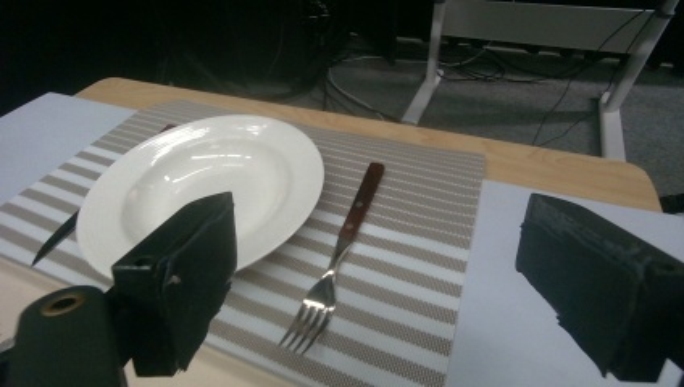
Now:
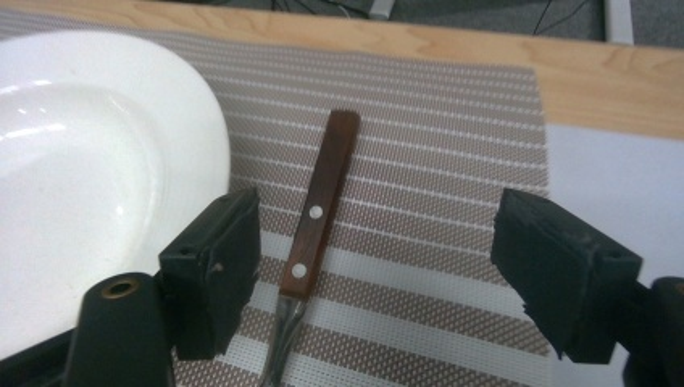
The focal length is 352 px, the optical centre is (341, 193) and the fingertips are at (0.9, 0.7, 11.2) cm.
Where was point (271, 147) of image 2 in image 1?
[337, 178]
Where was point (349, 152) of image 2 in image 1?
[377, 183]
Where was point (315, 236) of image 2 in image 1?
[356, 215]
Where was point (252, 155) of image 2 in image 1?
[327, 181]
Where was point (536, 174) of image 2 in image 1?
[472, 201]
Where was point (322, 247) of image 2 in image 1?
[360, 221]
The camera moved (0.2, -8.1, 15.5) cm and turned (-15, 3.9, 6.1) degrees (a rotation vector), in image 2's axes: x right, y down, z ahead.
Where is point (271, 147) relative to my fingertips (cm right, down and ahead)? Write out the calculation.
Same point in image 1: (337, 178)
Lens distortion: small
Corrected for the turn = (337, 178) rotated by (15, -3.9, -6.1) degrees = (305, 84)
Disparity in y = 84 - 147 = -63 px
Pixels from centre = 84 - 193 = -109 px
Depth = (focal length * move down - pixels from centre * move ahead) / disparity = (352 * (-8.1) - (-109) * 15.5) / (-63) = (-2851.2 - (-1689.5)) / (-63) = -1161.7 / (-63) = 18.4 cm
Right of the camera = (x - centre x) * depth / focal length = (271 - 341) * 18.4 / 352 = -3.7 cm
Down from the camera = (y - centre y) * depth / focal length = (147 - 193) * 18.4 / 352 = -2.4 cm
Offset = (right, down, depth) - fingertips = (-3.7, -2.4, 18.4) - (0.9, 0.7, 11.2) = (-4.6, -3.1, 7.2) cm
Between the fingers? no
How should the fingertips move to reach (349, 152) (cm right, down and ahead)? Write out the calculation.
Same point in image 1: (377, 183)
Lens distortion: small
Corrected for the turn = (377, 183) rotated by (15, -3.9, -6.1) degrees = (348, 86)
Disparity in y = 86 - 152 = -66 px
Pixels from centre = 86 - 193 = -107 px
Depth = (focal length * move down - pixels from centre * move ahead) / disparity = (352 * (-8.1) - (-107) * 15.5) / (-66) = (-2851.2 - (-1658.5)) / (-66) = -1192.7 / (-66) = 18.1 cm
Right of the camera = (x - centre x) * depth / focal length = (349 - 341) * 18.1 / 352 = 0.4 cm
Down from the camera = (y - centre y) * depth / focal length = (152 - 193) * 18.1 / 352 = -2.1 cm
Offset = (right, down, depth) - fingertips = (0.4, -2.1, 18.1) - (0.9, 0.7, 11.2) = (-0.5, -2.8, 6.9) cm
Between the fingers? no
